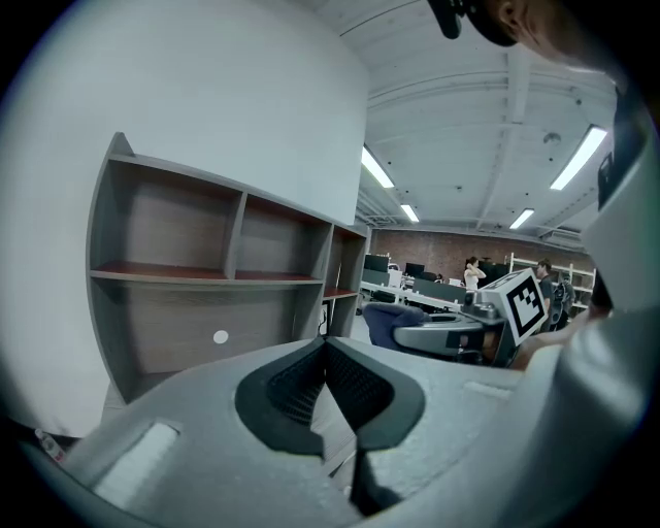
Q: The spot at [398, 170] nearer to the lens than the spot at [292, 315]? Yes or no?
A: No
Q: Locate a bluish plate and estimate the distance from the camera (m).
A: I can't spot any bluish plate.
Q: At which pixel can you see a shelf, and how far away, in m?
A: [217, 273], 0.347 metres
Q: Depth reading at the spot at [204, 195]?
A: The depth of the spot at [204, 195] is 0.344 metres.
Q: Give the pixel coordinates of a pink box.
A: I don't see any pink box in this image.
